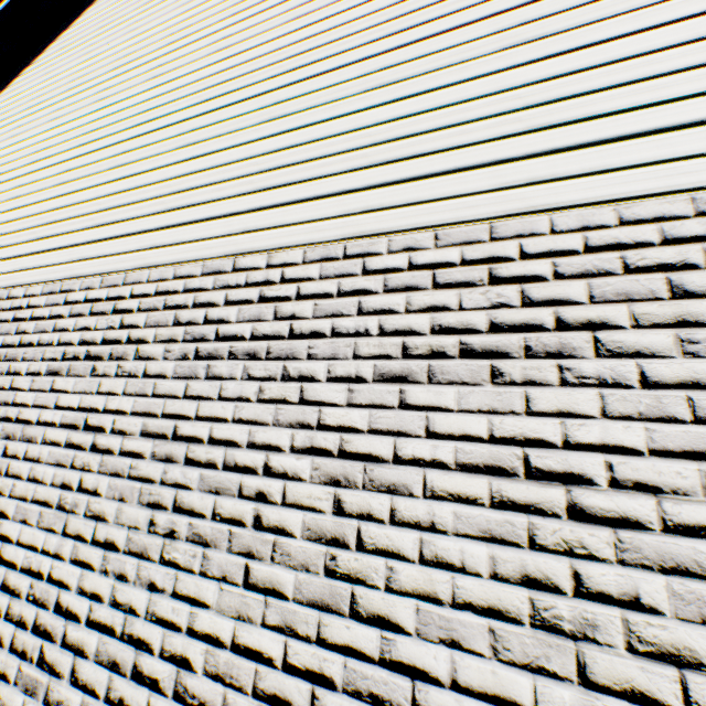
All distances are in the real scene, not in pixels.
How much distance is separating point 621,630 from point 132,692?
1.99 meters

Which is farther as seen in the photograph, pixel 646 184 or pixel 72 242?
pixel 72 242

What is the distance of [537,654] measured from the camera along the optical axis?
1.14 meters

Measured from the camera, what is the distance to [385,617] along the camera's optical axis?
1324mm

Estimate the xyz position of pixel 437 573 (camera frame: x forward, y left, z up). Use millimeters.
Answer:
(1312, -314, -818)

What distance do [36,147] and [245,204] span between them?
12.3 feet

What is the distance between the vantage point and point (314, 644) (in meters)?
1.38

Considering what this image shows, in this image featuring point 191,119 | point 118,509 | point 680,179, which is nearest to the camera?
point 680,179

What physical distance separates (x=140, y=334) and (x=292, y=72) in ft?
7.60

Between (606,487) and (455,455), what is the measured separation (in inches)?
20.0

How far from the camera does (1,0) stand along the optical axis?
507 cm

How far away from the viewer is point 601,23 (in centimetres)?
187

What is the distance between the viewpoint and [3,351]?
2.92 meters

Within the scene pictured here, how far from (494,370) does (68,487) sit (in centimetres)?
252

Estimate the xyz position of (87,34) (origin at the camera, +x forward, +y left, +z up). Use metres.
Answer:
(4.89, 3.68, 4.41)

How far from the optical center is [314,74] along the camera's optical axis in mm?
2645

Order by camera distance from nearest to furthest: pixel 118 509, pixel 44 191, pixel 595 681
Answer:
pixel 595 681 → pixel 118 509 → pixel 44 191

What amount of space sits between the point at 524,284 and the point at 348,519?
1271 millimetres

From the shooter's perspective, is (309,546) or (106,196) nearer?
(309,546)

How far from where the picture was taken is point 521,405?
140 cm

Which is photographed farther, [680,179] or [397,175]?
[397,175]

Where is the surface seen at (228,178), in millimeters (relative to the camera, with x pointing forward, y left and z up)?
(2600, 914, 1288)

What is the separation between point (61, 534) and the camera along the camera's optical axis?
204 cm
